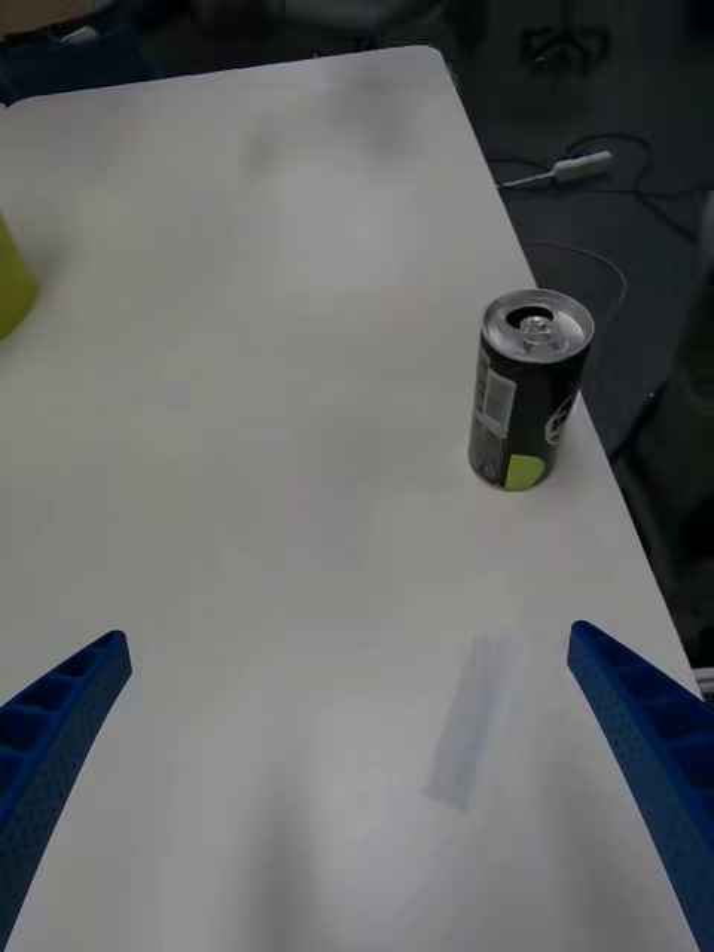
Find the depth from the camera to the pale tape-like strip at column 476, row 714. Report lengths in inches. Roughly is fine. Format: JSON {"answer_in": 11}
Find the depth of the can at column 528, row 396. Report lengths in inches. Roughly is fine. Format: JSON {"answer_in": 11}
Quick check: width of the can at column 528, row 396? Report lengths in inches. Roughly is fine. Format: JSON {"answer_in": 2}
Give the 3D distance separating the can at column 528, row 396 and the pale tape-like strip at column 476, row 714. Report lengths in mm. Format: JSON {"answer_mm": 153}
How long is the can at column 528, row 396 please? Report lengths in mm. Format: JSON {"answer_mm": 112}
